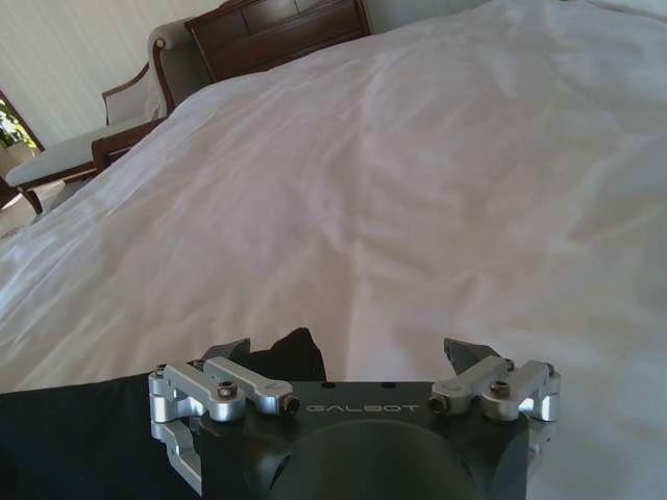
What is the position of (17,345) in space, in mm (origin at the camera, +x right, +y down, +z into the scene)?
(-304, 90, 394)

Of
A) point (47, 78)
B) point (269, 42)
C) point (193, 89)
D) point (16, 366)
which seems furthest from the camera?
point (47, 78)

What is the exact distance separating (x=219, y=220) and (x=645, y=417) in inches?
16.73

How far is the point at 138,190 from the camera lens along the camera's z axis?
661 mm

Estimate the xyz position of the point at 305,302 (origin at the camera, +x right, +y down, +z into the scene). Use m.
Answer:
(-0.018, 0.039, 0.325)

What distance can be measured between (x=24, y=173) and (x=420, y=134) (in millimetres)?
3731

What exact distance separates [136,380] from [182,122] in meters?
0.911

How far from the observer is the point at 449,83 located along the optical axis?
57.3cm

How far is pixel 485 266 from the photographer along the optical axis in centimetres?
27.7

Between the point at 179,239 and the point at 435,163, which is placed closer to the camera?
the point at 435,163

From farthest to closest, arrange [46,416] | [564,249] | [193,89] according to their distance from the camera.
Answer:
1. [193,89]
2. [46,416]
3. [564,249]

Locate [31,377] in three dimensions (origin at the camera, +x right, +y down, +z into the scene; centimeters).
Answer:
(-25.5, 10.7, 34.8)

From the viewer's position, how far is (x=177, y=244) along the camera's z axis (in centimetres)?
47.0

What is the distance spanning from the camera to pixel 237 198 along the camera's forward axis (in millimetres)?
517

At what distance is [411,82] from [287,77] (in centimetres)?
50.8

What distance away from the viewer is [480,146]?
1.381ft

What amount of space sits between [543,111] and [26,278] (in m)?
0.653

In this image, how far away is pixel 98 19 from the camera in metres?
3.157

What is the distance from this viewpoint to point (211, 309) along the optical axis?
1.163 feet

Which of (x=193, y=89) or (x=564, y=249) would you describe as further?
(x=193, y=89)

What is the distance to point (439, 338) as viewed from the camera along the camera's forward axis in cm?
24.1

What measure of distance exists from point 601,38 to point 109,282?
0.692 meters

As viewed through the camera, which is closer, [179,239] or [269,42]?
[179,239]
